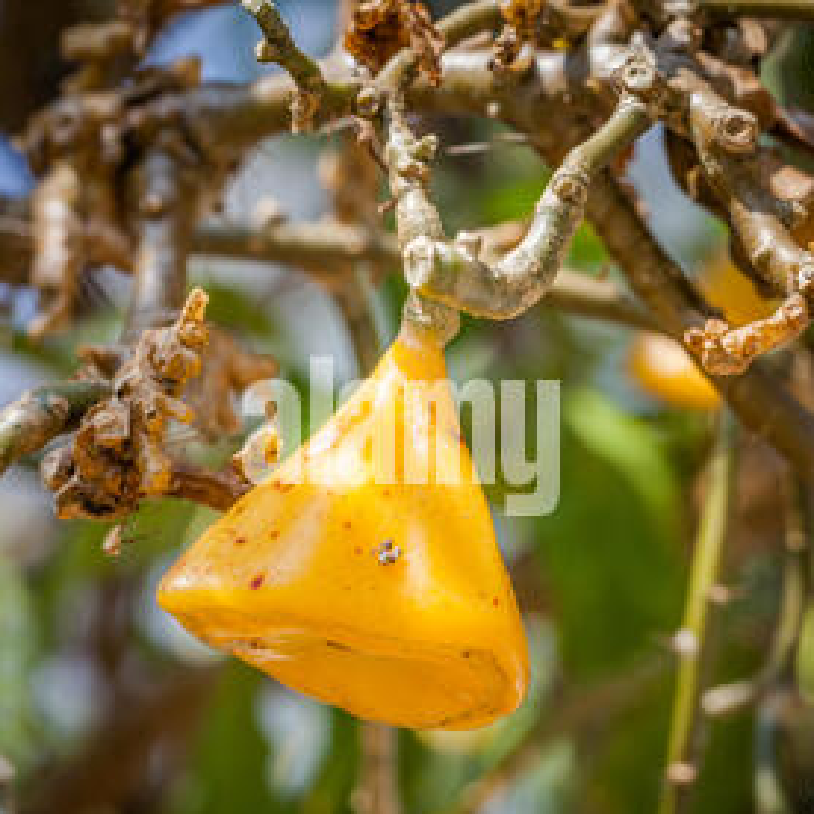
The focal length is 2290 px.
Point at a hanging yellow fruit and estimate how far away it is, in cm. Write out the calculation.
Pixel: (367, 564)
Opposite edges: (378, 721), (402, 331)
Span in pixels = sqrt((402 - 378)^2 + (721 - 331)^2) = 391 px
Physical span: about 4.2 cm
Depth = focal length * physical span / span in pixels = 2290 * 4.2 / 391 = 24.6 cm
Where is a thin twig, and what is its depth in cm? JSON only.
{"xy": [691, 653], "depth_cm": 35.5}
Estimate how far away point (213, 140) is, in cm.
33.5
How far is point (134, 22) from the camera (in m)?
0.35
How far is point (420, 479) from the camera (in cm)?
25.0
